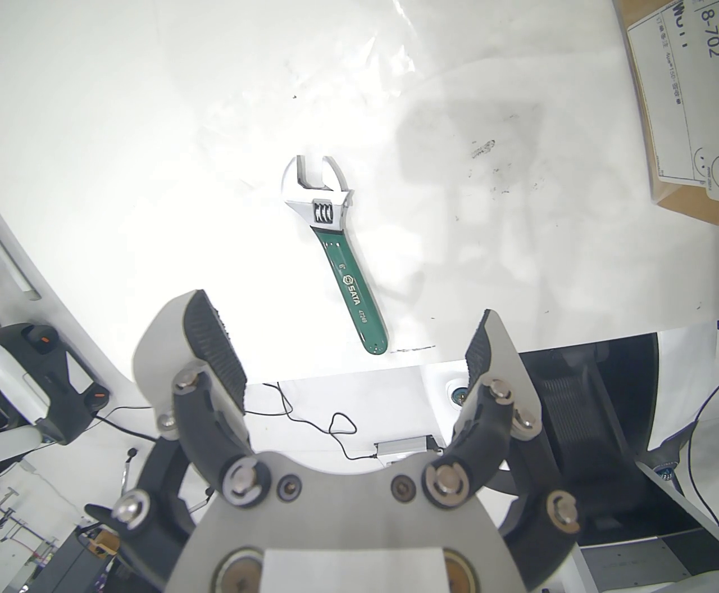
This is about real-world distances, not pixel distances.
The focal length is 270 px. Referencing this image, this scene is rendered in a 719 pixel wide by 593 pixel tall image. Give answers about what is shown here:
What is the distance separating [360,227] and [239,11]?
0.444 ft

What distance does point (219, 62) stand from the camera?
14.6 centimetres

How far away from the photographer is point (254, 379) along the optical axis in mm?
277

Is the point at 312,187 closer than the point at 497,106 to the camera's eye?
No

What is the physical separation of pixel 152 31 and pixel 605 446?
2.876 ft

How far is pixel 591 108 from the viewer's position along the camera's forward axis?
126 mm

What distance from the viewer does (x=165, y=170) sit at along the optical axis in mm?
184

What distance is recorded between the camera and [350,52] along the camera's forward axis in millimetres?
135

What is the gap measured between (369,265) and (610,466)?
696mm

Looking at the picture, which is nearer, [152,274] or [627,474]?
[152,274]

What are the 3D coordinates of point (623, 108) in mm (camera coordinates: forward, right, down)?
(122, 141, -99)

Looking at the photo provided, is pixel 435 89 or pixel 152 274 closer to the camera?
pixel 435 89

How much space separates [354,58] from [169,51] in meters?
0.11

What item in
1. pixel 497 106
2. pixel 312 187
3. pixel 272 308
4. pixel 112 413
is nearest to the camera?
pixel 497 106

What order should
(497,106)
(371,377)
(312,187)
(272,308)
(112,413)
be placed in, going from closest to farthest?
1. (497,106)
2. (312,187)
3. (272,308)
4. (371,377)
5. (112,413)

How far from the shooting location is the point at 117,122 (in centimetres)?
17.2

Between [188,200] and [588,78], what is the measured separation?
25.1 centimetres

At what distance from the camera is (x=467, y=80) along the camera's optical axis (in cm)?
13.2

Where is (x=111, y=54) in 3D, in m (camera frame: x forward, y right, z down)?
(0.151, -0.152, -0.157)

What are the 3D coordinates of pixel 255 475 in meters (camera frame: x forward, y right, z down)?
(0.059, -0.021, 0.040)

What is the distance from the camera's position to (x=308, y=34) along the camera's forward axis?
0.13 m

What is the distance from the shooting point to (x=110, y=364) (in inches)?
54.53

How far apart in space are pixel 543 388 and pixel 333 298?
0.62 m
